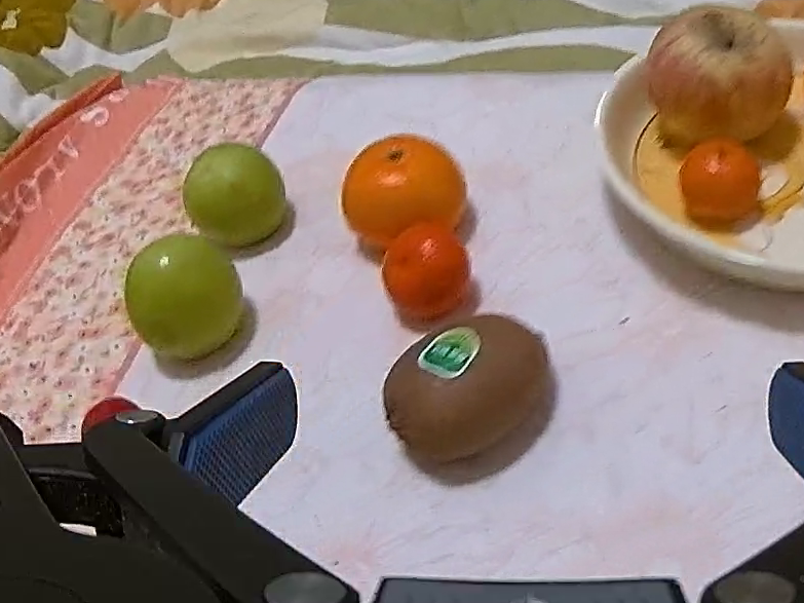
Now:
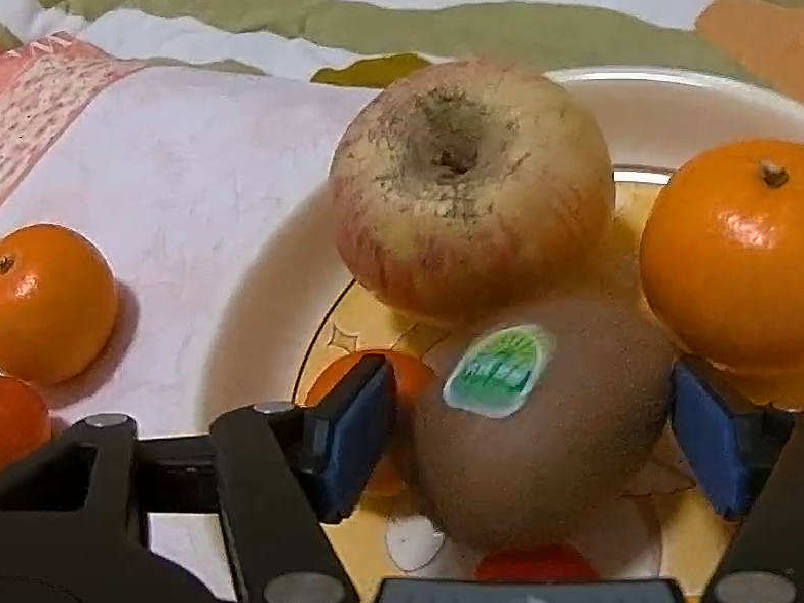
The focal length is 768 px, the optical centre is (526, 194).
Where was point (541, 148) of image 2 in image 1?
[768, 35]
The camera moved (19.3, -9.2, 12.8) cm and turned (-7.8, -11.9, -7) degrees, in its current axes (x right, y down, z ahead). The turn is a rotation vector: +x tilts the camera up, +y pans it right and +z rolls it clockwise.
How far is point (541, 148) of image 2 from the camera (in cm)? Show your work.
In image 1: (768, 35)
Lens distortion: too large to triangulate
Estimated depth ≈ 17.9 cm
